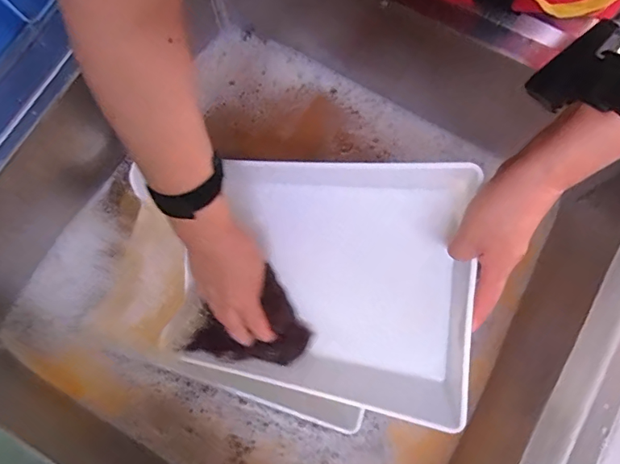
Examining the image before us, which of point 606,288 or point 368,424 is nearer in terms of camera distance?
point 606,288

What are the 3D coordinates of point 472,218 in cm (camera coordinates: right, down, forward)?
(12.7, -1.0, 37.1)

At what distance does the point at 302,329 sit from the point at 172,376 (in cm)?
16.2

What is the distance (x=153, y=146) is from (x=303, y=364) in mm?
287

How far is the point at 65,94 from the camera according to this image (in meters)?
0.45

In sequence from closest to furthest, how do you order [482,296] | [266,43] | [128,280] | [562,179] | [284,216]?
[562,179]
[482,296]
[284,216]
[128,280]
[266,43]

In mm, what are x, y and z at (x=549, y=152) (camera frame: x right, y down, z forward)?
(173, -57, 343)

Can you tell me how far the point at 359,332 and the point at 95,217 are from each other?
354mm

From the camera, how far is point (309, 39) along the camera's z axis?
0.65 m

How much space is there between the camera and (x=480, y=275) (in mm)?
394

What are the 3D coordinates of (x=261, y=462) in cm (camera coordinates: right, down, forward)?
(-5.3, 25.2, 51.2)

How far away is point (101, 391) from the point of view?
53.3 cm

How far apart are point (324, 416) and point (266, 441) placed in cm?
6.9

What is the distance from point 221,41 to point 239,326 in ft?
1.31

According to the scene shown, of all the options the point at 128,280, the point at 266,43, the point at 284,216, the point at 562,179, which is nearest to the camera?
the point at 562,179

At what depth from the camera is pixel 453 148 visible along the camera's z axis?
636mm

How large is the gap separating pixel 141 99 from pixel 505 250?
28.8 centimetres

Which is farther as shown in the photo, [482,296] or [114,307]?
[114,307]

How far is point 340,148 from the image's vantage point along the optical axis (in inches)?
24.56

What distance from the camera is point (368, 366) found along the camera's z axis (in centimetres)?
49.2

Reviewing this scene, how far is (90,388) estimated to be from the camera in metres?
0.53

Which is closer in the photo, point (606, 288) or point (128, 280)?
point (606, 288)

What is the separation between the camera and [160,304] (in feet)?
1.86
